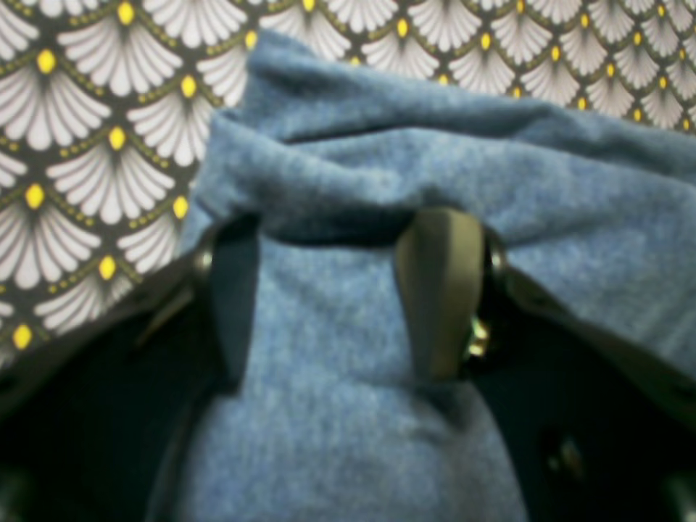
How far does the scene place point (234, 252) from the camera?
0.320ft

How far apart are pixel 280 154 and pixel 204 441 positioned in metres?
0.08

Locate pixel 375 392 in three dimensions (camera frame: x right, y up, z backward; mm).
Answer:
(8, -38, -113)

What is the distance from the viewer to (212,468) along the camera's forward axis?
99mm

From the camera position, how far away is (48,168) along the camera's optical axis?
0.357 ft

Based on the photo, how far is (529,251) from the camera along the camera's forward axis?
0.12m

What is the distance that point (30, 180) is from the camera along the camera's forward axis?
10.7 cm

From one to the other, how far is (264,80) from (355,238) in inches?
2.25

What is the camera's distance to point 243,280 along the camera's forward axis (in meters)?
0.10

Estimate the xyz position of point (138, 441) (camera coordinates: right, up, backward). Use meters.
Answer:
(-0.040, -0.035, -0.074)

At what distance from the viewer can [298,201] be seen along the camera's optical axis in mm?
109

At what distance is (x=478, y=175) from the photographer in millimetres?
117

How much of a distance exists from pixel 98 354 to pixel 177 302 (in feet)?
0.06

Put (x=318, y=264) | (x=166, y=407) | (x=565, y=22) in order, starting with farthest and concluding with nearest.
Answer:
(x=565, y=22) > (x=318, y=264) > (x=166, y=407)

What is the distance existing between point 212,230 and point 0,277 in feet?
0.21

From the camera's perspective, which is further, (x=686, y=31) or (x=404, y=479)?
(x=686, y=31)

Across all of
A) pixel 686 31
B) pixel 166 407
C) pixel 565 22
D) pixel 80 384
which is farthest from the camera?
pixel 686 31

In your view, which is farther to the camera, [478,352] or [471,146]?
[471,146]

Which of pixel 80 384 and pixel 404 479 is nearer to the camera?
pixel 80 384

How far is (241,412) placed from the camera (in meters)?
0.10

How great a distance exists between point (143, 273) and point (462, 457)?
4.44 inches

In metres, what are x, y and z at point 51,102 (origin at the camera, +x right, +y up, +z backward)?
(-0.085, 0.045, -0.110)

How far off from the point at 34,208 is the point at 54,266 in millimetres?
17
